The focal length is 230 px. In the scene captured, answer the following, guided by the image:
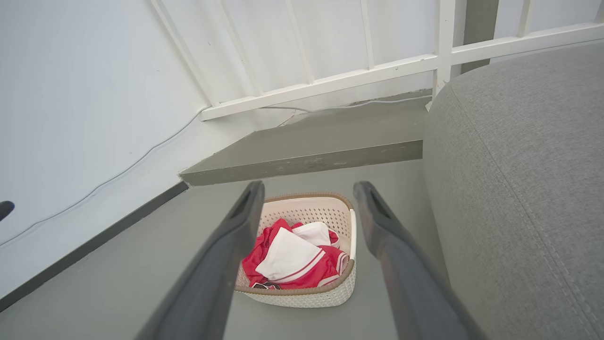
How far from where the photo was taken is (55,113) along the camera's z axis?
666 millimetres

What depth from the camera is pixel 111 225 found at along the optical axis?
883 millimetres

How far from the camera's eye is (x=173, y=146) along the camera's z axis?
2.971ft

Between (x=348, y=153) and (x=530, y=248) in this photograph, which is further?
(x=348, y=153)

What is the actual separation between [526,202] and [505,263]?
60 millimetres

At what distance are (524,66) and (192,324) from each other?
1.608 feet

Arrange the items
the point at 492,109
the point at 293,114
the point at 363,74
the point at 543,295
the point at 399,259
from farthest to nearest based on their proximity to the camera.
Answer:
the point at 293,114 → the point at 363,74 → the point at 492,109 → the point at 543,295 → the point at 399,259

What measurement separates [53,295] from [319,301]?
3.205ft

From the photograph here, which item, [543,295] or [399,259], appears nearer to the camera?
[399,259]

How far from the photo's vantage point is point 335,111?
98.5cm

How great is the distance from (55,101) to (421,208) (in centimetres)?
109.8

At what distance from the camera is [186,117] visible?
889mm

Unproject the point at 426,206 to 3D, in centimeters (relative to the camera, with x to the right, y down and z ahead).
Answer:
(31.6, 9.9, 58.6)

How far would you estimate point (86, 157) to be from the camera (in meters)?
0.76

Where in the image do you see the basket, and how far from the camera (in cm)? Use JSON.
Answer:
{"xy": [306, 294], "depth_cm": 37.9}

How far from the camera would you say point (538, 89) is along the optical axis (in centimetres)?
28.1

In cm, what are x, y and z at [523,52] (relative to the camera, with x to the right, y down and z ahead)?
(60.2, -31.5, 60.0)

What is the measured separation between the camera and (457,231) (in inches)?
12.03
